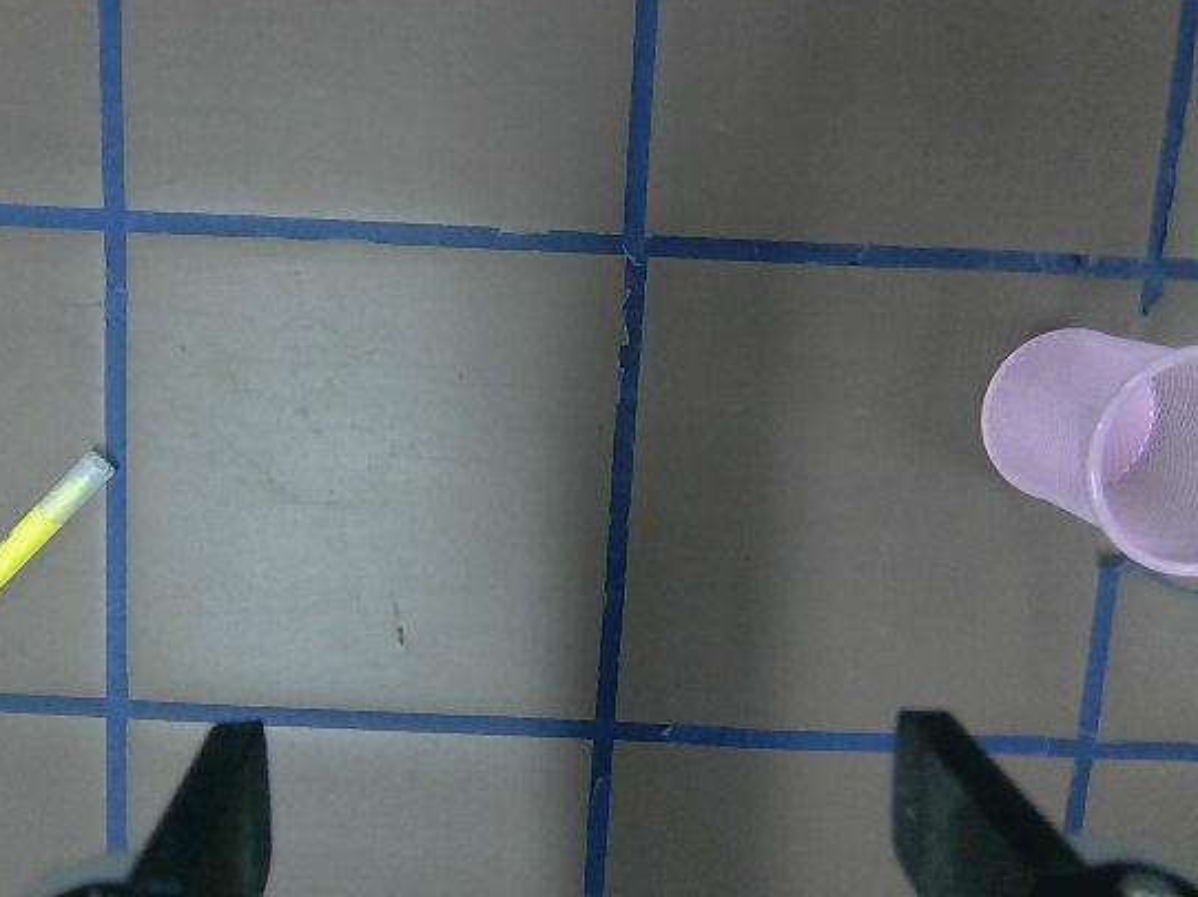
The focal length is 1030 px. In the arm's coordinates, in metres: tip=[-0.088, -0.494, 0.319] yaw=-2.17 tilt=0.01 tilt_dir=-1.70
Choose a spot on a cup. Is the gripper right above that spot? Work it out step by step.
Cup: at (1088, 410)
Going straight down, the gripper lands at: (520, 415)
Offset right in the picture ≈ 0.218 m
Offset up in the picture ≈ 0.010 m
Picture right, in the arm's axes = (cos(yaw), sin(yaw)) = (cos(-2.17), sin(-2.17)) = (-0.564, -0.826)
Picture up, in the arm's axes = (-sin(yaw), cos(yaw)) = (0.826, -0.564)
Move = offset right * picture right + offset up * picture up = 0.218 * (-0.564, -0.826) + 0.010 * (0.826, -0.564) = (-0.115, -0.186) m
New position = tip + move = (-0.088, -0.494) + (-0.115, -0.186) = (-0.203, -0.680) m
Length of the move = sqrt((-0.115)^2 + (-0.186)^2) = 0.219 m
Lined up (within 0.02 m)? 0.219 >= 0.02, so no
